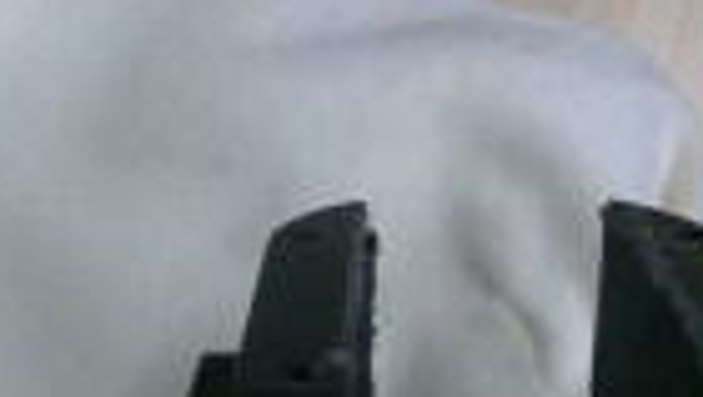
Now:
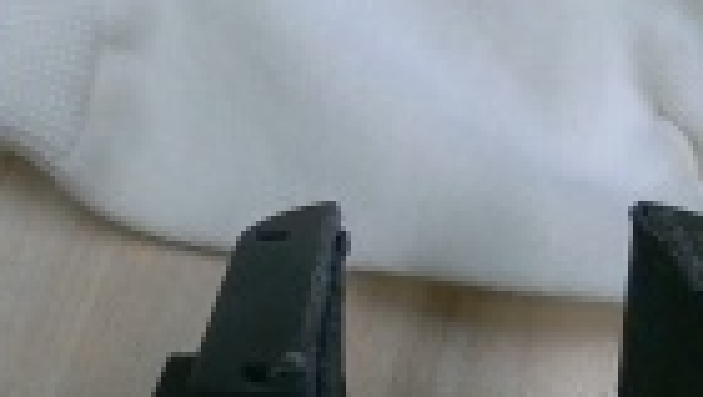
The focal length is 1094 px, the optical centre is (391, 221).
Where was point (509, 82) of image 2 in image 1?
hidden
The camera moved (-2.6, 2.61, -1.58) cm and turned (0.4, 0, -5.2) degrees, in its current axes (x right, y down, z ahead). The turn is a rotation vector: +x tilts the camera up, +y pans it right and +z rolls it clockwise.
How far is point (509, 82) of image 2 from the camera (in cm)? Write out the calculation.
In image 1: hidden, so can't triangulate
Depth by eye ≈ 15.1 cm
